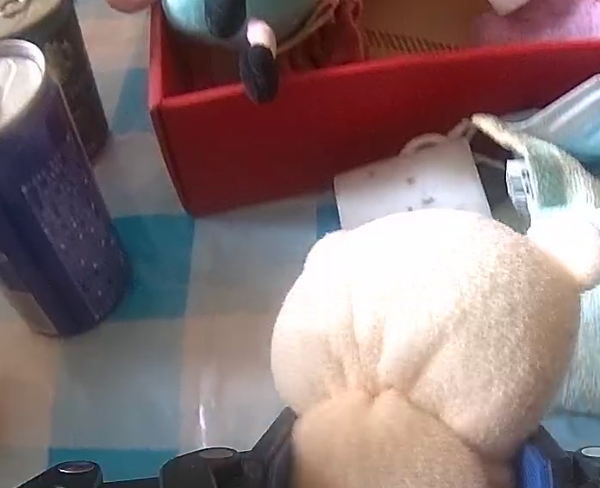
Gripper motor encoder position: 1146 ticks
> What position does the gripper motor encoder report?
1146 ticks
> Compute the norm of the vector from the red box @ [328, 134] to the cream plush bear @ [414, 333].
15.3 centimeters
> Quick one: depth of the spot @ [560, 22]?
31.1 centimeters
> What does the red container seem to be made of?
Probably cardboard
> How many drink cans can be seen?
There are two cans in view.
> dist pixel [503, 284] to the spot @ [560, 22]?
24.6 centimeters
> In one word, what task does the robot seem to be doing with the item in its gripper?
Tidying
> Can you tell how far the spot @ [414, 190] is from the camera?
24.9 centimeters
